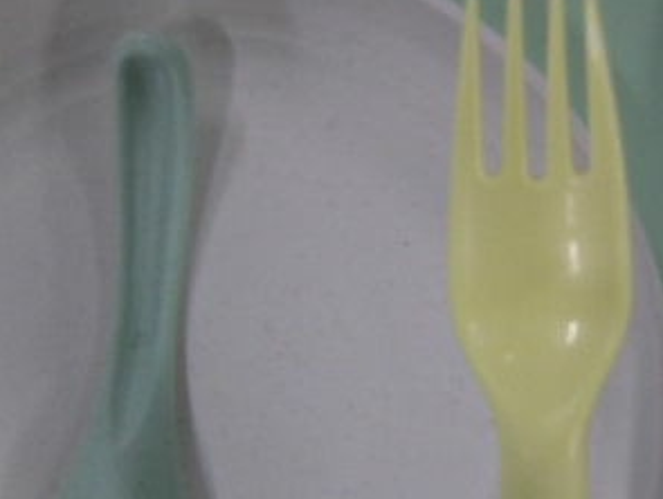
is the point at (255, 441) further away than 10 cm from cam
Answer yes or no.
yes

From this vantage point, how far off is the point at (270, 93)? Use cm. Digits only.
23.0

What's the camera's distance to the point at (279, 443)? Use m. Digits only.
0.238

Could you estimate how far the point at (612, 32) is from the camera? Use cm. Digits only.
22.5

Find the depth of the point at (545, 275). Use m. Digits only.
0.156

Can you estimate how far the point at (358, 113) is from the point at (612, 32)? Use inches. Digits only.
2.3

